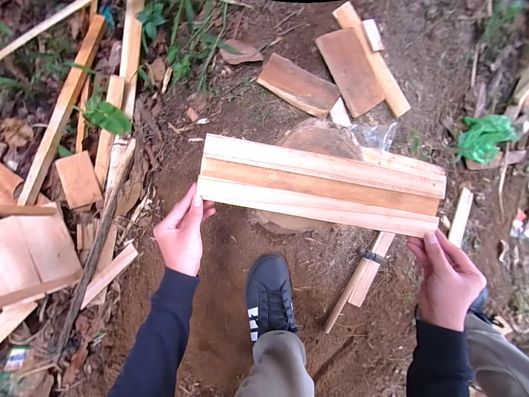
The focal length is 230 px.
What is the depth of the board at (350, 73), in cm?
51.4
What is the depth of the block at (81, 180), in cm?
66.8
